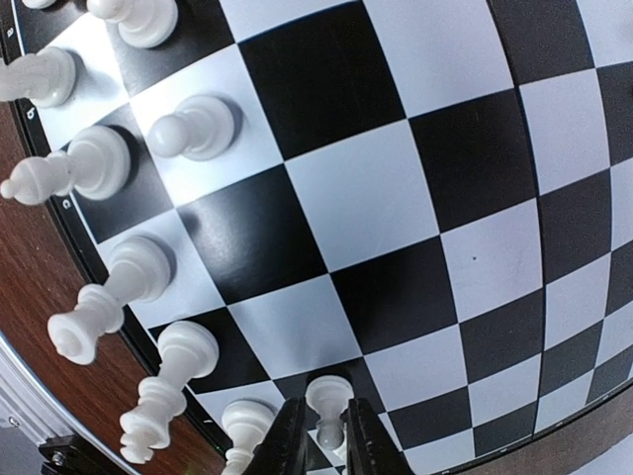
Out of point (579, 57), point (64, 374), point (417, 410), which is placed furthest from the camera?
point (64, 374)

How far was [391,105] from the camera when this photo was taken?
0.074 m

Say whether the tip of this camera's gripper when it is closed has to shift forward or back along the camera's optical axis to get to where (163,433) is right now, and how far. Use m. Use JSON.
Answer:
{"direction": "back", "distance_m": 0.030}

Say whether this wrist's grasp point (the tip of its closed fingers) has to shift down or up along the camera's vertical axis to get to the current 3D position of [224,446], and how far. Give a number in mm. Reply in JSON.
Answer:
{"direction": "down", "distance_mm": 36}

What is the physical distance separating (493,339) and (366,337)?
4.5cm

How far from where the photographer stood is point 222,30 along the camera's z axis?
6.7 centimetres

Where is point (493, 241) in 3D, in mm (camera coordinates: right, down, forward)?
(49, 2, 87)

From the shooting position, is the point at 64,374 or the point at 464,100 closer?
the point at 464,100

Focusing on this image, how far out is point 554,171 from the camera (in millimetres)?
79

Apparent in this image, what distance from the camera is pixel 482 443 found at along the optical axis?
0.124 meters

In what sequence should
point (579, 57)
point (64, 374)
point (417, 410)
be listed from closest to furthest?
1. point (579, 57)
2. point (417, 410)
3. point (64, 374)

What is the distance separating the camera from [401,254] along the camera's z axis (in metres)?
0.088

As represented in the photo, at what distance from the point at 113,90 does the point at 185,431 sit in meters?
0.156

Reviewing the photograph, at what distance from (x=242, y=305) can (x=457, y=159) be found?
0.070 metres

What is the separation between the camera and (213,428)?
115mm

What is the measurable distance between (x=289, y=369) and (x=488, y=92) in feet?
0.326

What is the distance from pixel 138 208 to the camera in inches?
3.25

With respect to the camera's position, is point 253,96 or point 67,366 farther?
point 67,366

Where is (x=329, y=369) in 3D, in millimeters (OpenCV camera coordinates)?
(3, 43, 102)

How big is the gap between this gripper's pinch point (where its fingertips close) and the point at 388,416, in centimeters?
3.3

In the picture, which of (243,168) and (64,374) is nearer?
(243,168)

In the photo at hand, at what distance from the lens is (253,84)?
72 millimetres

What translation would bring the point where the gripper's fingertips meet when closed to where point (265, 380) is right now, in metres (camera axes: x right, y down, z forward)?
(-0.020, -0.006, 0.012)

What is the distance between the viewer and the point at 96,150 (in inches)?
2.69

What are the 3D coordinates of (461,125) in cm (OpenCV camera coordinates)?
(3.5, -2.7, 7.6)

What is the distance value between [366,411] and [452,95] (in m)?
0.084
